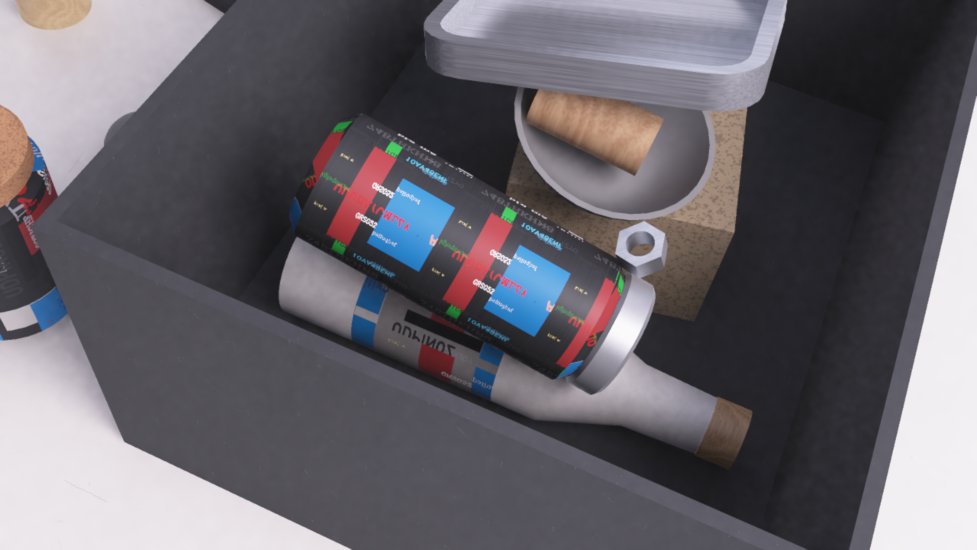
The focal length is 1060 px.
Estimate the distance from the camera to the nut located at x=640, y=237. In m, please.
=> 0.451 m
How far are the jar located at x=471, y=254 and the cylinder located at x=598, y=126 from each other in m?
=> 0.094 m
How long would a straight line from the nut located at x=640, y=237 to pixel x=814, y=15 be in m?
=> 0.271 m
Tell me which of pixel x=954, y=291 and the jar located at x=471, y=254 is more distant from the lens.
=> Pixel x=954, y=291
Tell me the distance from the viewpoint to the cylinder located at x=598, y=126. In m, please.
=> 0.479 m
